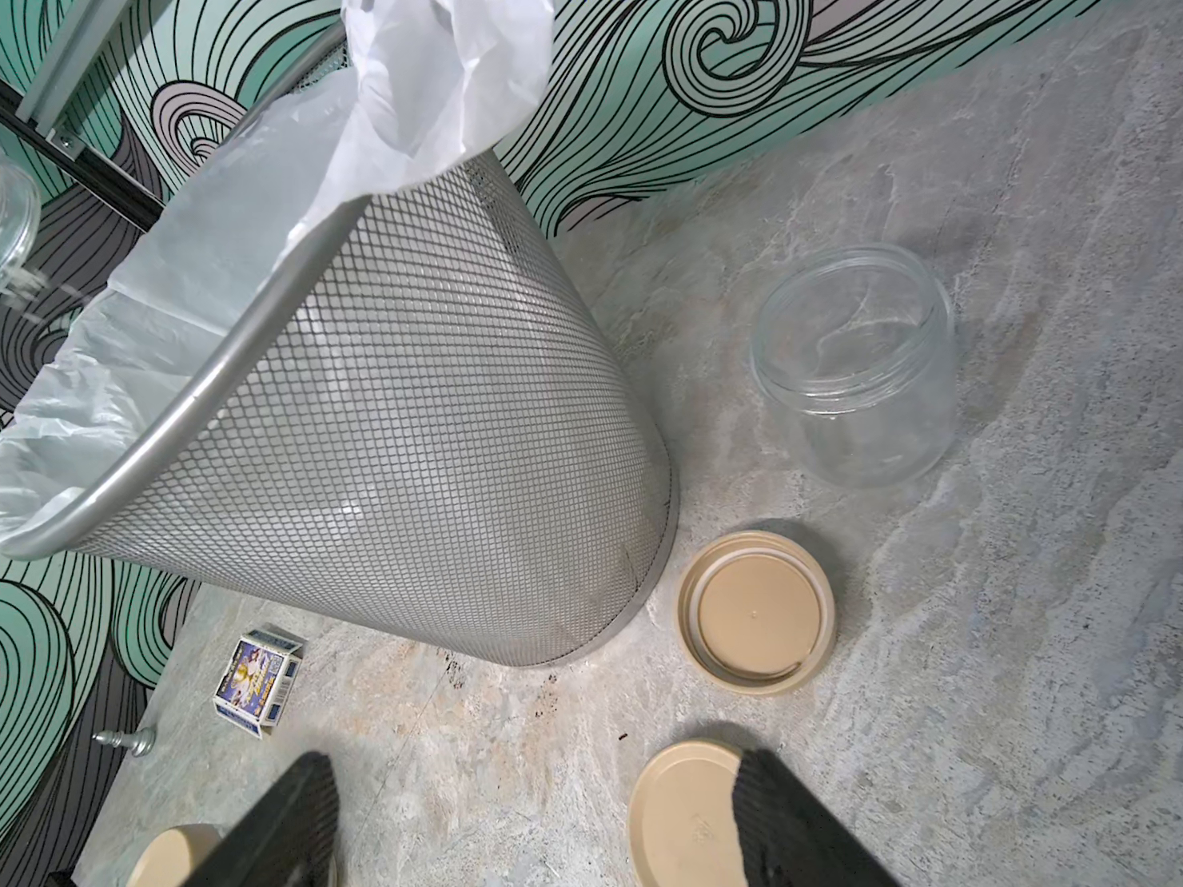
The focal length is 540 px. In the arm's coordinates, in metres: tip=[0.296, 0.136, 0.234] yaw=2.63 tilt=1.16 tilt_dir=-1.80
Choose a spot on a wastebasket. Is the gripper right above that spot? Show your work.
Wastebasket: pixel (403, 467)
Going straight down, the gripper lands at: (789, 846)
Error right in the image ≈ -0.065 m
Error up in the image ≈ 0.099 m
Image right, in the arm's axes = (cos(yaw), sin(yaw)) = (cos(2.63), sin(2.63)) = (-0.872, 0.490)
Image up, in the arm's axes = (-sin(yaw), cos(yaw)) = (-0.490, -0.872)
Move = error right * image right + error up * image up = -0.065 * (-0.872, 0.490) + 0.099 * (-0.490, -0.872) = (0.008, -0.118) m
Target = tip + move = (0.296, 0.136) + (0.008, -0.118) = (0.304, 0.018) m
Distance to move = sqrt(0.008^2 + (-0.118)^2) = 0.118 m
Lined up (within 0.02 m)? 0.118 >= 0.02, so no
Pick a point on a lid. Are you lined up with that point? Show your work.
Lid: pixel (754, 594)
Going straight down, the gripper lands at: (789, 846)
Error right in the image ≈ 0.013 m, ignoring height (the point only appears left of the landing spot because of the viewpoint)
Error up in the image ≈ 0.113 m
Image right, in the arm's axes = (cos(yaw), sin(yaw)) = (cos(2.63), sin(2.63)) = (-0.872, 0.490)
Image up, in the arm's axes = (-sin(yaw), cos(yaw)) = (-0.490, -0.872)
Move = error right * image right + error up * image up = 0.013 * (-0.872, 0.490) + 0.113 * (-0.490, -0.872) = (-0.067, -0.092) m
Target = tip + move = (0.296, 0.136) + (-0.067, -0.092) = (0.229, 0.044) m
Distance to move = sqrt((-0.067)^2 + (-0.092)^2) = 0.114 m
Lined up (within 0.02 m)? 0.114 >= 0.02, so no
